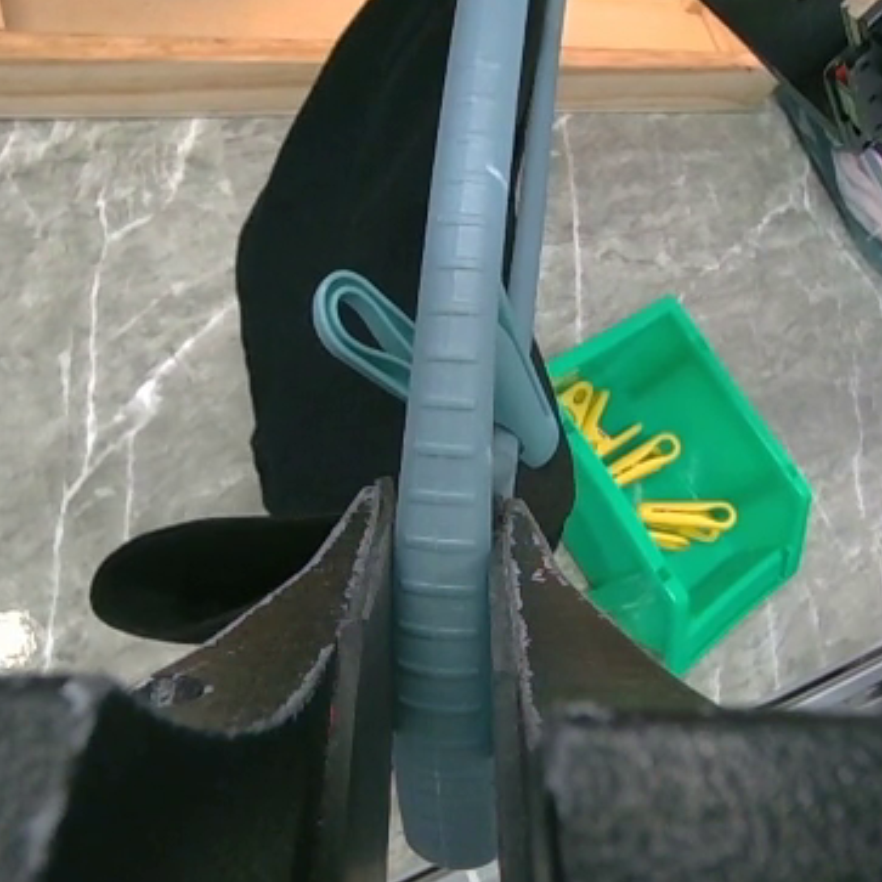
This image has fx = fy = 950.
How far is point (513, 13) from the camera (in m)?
0.14
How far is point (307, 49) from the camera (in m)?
0.56
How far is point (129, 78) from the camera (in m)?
0.52
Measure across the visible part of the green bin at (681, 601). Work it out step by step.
True size ≈ 13.0 cm
Edges: (570, 551), (756, 418)
Size in pixels = sqrt((756 - 570)^2 + (551 - 418)^2) = 229 px
